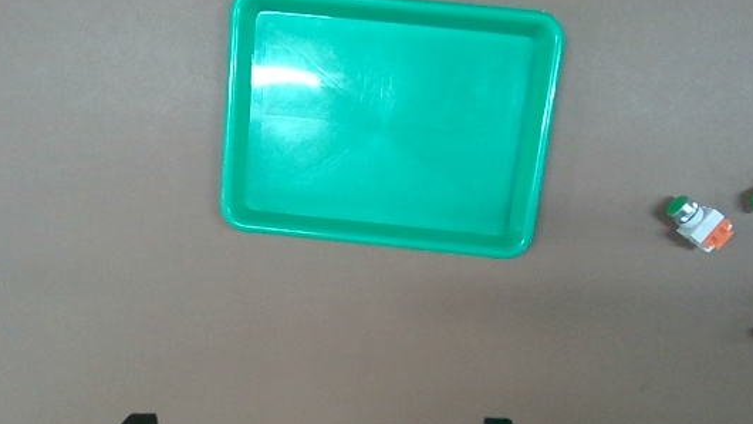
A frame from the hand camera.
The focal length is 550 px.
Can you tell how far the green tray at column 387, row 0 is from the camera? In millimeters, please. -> Close to 550 millimeters.
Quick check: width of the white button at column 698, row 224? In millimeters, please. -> 39 millimeters
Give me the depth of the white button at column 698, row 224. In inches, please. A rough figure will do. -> About 23 inches from the camera.
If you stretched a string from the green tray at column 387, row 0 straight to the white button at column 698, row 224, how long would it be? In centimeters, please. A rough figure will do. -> I get 40 centimeters.
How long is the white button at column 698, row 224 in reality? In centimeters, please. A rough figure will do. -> It's about 7 centimeters long.
